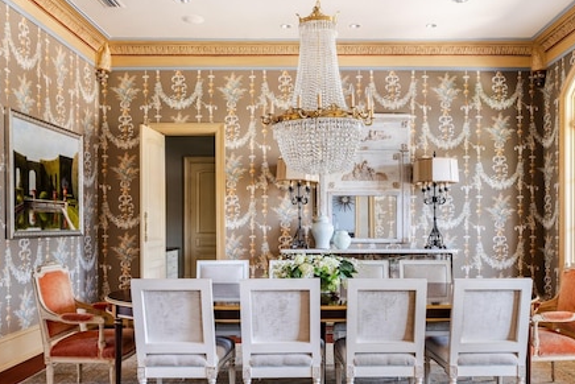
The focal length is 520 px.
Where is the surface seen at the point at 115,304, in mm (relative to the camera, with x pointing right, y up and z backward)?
(-1009, -662, -3092)

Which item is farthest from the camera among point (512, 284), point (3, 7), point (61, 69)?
point (61, 69)

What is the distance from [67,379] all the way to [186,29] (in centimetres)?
363

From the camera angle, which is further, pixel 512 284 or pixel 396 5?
pixel 396 5

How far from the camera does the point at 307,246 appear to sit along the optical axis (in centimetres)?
583

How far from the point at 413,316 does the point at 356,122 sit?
51.0 inches

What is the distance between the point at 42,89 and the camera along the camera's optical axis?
4.92 m

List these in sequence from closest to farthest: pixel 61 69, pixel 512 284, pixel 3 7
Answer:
1. pixel 512 284
2. pixel 3 7
3. pixel 61 69

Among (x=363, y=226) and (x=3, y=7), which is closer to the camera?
(x=3, y=7)

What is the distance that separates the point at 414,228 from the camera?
19.2 ft

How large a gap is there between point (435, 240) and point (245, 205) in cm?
219

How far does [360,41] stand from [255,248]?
262cm

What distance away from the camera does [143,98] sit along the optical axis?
6149mm

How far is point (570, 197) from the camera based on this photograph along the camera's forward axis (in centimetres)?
521

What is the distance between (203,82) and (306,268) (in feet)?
11.6

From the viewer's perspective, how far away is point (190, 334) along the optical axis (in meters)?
2.84

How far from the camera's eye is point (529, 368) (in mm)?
3077

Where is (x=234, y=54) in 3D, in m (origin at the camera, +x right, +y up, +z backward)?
(-0.60, 1.55, -6.06)

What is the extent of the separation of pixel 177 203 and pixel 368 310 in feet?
20.2

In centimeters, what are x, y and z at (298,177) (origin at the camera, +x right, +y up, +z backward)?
(12, 15, -547)

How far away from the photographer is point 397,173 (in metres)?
5.89

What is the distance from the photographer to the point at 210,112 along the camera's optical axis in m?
6.09
